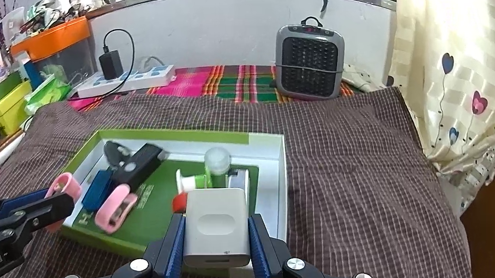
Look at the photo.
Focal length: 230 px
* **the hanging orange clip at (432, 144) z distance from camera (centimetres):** Not in view
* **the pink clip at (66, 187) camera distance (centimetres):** 14.9
